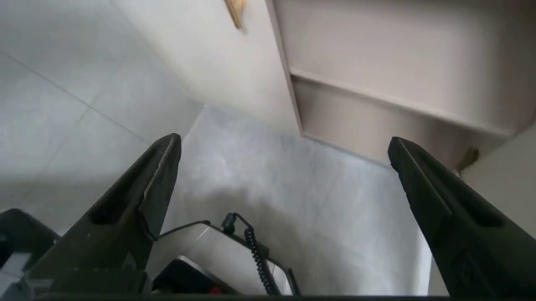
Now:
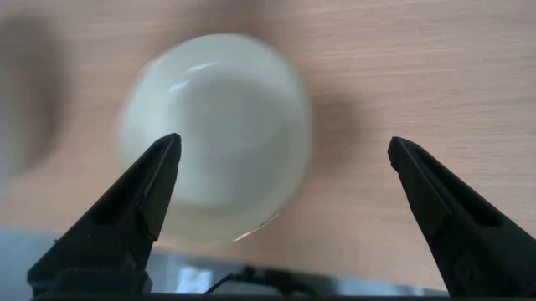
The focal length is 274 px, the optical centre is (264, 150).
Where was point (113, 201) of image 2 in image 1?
on the gripper
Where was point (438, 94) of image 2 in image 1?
out of view
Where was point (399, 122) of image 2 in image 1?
out of view
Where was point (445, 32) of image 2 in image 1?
out of view
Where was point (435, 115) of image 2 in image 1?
out of view
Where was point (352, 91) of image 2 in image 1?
out of view
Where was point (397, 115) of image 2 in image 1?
out of view
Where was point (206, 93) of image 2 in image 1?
out of view
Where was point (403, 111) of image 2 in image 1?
out of view
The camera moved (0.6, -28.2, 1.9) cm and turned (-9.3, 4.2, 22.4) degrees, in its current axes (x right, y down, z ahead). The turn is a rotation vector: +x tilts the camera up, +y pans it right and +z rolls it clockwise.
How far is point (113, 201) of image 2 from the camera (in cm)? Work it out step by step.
In image 1: it moves with the camera, so can't triangulate
Depth by eye ≈ 8.0 cm
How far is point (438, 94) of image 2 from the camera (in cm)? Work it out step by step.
In image 1: out of view, so can't triangulate
Depth by eye ≈ 18.8 cm
